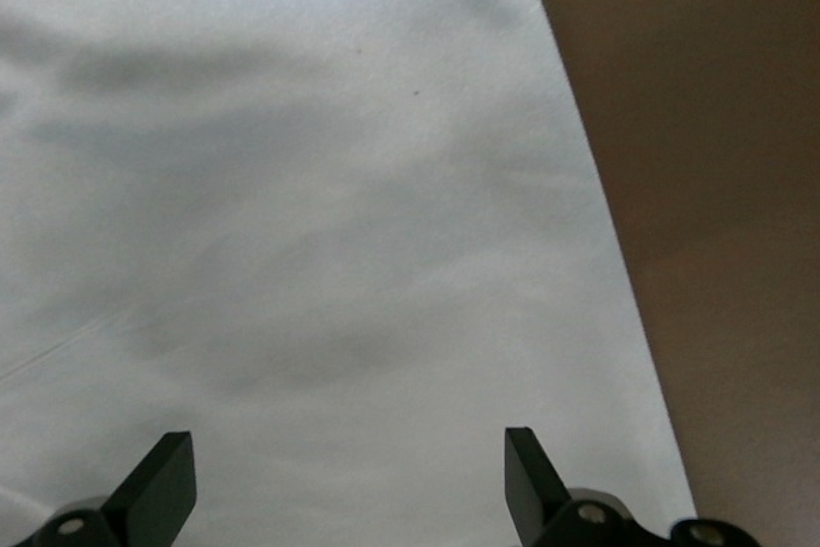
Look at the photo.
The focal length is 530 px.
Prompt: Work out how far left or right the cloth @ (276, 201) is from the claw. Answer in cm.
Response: left 3.2 centimeters

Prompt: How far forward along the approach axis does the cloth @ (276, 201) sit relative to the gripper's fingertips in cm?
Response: 5.4 centimeters

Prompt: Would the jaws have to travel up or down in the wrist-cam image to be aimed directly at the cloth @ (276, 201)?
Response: up

